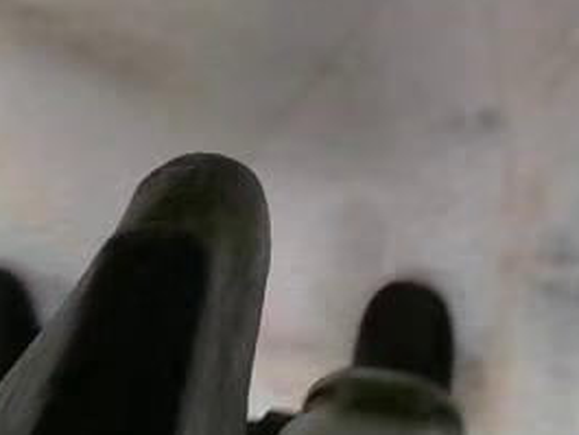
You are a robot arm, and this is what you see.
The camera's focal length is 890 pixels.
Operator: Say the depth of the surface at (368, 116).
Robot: About 65.5 centimeters.
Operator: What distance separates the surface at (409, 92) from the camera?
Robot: About 65.2 centimeters.
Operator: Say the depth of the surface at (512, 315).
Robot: About 65.0 centimeters.
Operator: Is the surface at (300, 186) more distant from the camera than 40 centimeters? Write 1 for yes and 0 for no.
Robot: 1
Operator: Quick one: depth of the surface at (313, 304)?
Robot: About 66.2 centimeters.
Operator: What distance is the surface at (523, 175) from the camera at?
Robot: About 64.6 centimeters.
